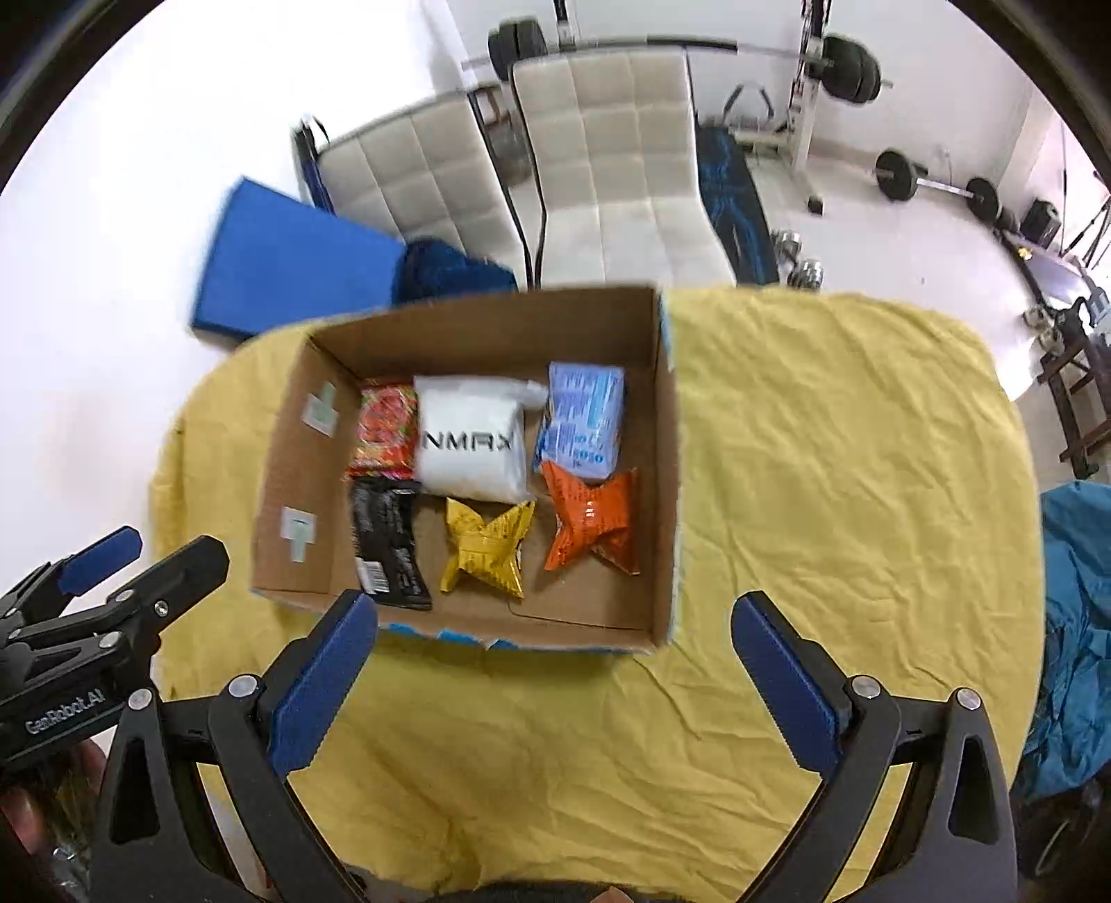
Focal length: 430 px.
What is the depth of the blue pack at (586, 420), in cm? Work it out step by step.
Real span ≈ 6.3 cm
Endpoints: (544, 415), (619, 425)
Span in pixels = sqrt((619 - 544)^2 + (425 - 415)^2) = 76 px
Distance from the camera = focal length * real span / span in pixels = 430 * 6.3 / 76 = 35.6 cm
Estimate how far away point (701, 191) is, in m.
1.228
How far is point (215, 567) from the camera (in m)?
0.112
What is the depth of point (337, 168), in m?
0.654
